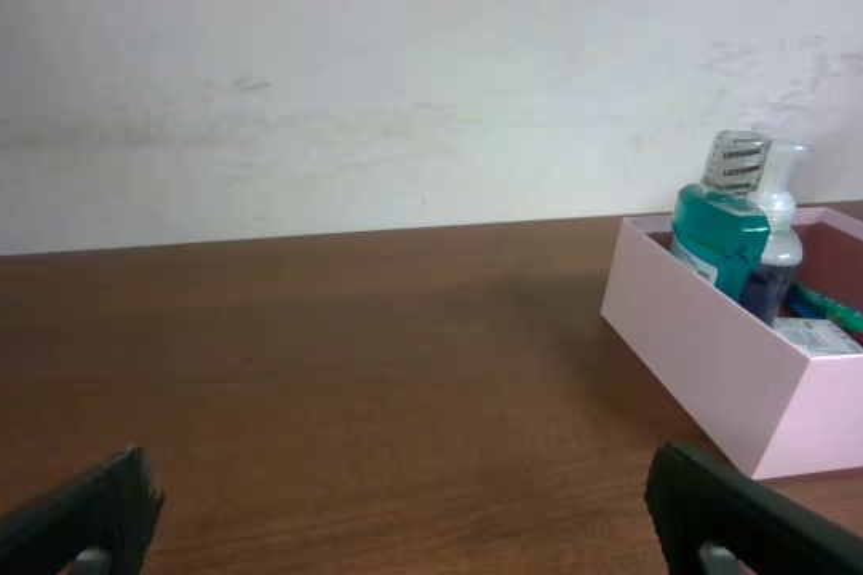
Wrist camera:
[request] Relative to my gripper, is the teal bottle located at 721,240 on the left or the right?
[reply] It's right for the teal bottle located at 721,240.
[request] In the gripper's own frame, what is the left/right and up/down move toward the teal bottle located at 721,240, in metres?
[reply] It's 0.201 m to the right and 0.045 m down in the gripper's frame.
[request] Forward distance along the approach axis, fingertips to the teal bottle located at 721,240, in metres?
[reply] 0.241 m ahead.
